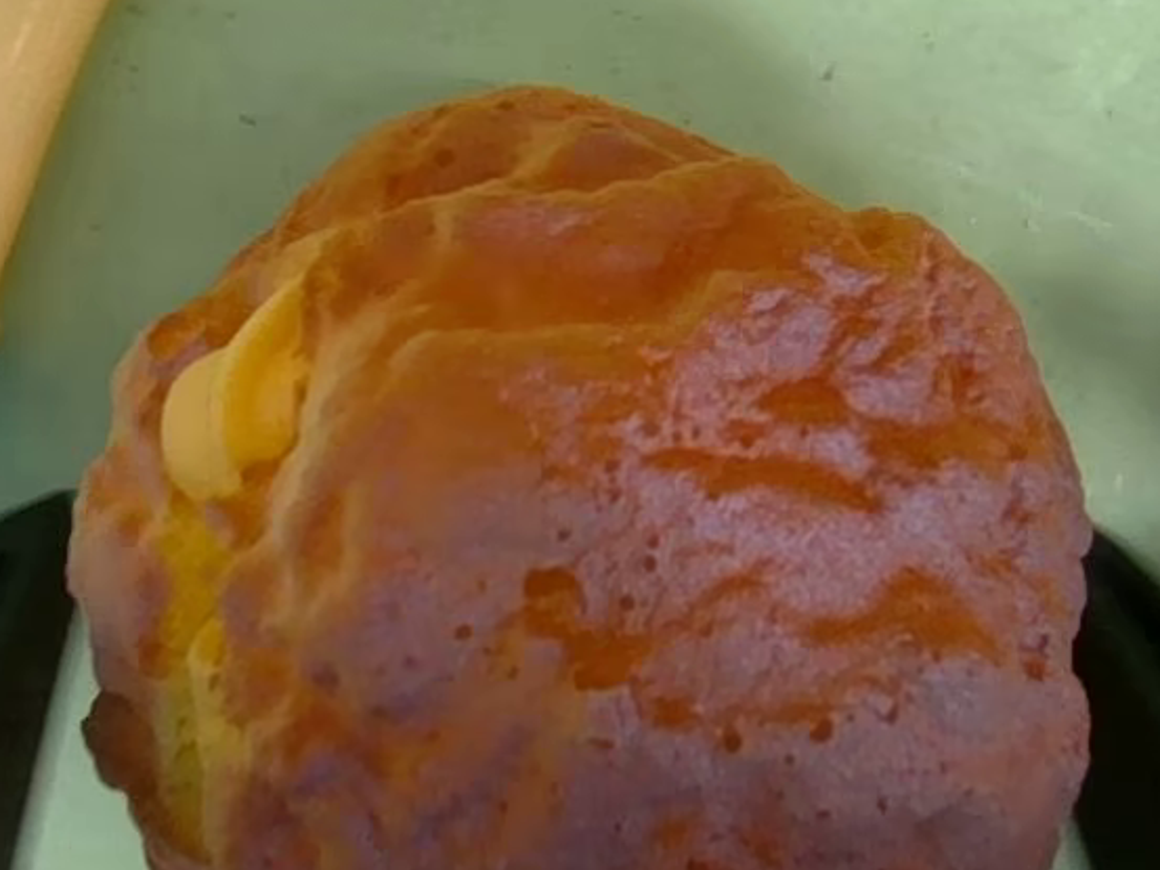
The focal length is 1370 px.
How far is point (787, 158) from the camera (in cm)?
11.1
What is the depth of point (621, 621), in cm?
6.6
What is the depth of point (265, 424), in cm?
7.9
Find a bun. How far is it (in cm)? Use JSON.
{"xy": [596, 640], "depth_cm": 6.6}
